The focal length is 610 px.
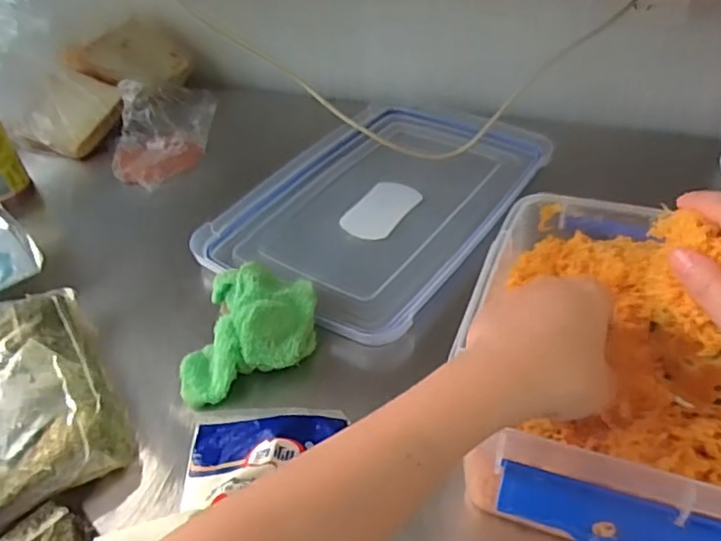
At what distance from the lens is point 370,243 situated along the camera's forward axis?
0.633m

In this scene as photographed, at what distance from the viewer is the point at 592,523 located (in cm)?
31.7

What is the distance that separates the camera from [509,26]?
753mm

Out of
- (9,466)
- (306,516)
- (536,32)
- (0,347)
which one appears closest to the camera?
(306,516)

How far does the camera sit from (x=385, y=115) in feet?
2.668

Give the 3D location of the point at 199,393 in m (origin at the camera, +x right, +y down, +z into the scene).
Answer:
(-0.127, 0.097, 0.496)

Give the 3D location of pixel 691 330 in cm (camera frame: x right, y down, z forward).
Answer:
(17.5, 3.2, 31.2)

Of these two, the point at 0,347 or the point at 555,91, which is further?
the point at 555,91

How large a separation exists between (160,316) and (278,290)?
13.1cm

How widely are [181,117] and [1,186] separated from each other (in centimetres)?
21.4

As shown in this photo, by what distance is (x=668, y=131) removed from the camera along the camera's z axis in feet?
2.549

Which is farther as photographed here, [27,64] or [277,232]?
[27,64]

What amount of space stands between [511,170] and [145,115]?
446 millimetres

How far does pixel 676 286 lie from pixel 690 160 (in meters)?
0.549

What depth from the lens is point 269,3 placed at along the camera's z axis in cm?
78.9

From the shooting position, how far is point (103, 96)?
84.2 cm

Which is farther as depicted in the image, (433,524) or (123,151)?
(123,151)

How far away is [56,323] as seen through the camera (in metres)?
0.548

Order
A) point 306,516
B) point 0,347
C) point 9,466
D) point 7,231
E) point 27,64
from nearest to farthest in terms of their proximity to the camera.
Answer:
point 306,516
point 9,466
point 0,347
point 7,231
point 27,64

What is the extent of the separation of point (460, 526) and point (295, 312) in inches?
8.36

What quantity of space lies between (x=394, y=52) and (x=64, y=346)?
0.544 m

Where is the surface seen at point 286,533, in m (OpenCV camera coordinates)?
(-0.026, 0.094, 0.221)

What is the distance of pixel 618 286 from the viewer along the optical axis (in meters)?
0.415
